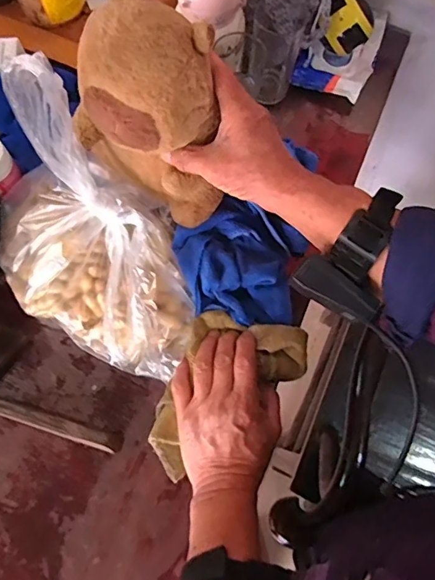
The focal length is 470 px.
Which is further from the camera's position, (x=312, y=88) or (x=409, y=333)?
(x=312, y=88)

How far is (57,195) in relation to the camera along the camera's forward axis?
45.6cm

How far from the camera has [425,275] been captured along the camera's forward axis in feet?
1.20

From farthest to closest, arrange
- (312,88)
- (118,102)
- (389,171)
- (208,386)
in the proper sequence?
(389,171), (312,88), (208,386), (118,102)

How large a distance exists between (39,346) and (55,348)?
0.02m

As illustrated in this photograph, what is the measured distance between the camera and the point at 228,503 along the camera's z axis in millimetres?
444

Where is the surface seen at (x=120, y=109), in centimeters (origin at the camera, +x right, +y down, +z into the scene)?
(-7.7, -14.3, 36.0)

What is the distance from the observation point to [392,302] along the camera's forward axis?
0.40m

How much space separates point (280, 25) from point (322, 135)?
14.6 centimetres

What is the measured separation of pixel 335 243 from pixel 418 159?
0.59 metres

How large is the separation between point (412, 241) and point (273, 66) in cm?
36.4

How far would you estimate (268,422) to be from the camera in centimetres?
48.4

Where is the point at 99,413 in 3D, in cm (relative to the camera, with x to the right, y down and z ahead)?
(-12.6, 12.9, 52.2)

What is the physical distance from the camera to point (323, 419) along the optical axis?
0.85 metres

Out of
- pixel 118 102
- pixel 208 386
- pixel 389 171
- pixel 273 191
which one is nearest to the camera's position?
pixel 118 102

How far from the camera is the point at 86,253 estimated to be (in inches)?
20.45

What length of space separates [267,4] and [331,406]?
64.4 centimetres

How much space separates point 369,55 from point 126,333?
498 mm

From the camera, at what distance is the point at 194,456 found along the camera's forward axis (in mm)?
481

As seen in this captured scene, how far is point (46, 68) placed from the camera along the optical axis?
0.31 metres

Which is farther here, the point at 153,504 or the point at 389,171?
the point at 389,171

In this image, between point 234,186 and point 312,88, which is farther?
point 312,88

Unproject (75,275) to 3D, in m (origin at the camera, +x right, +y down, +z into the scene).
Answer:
(-0.156, -0.018, 0.520)
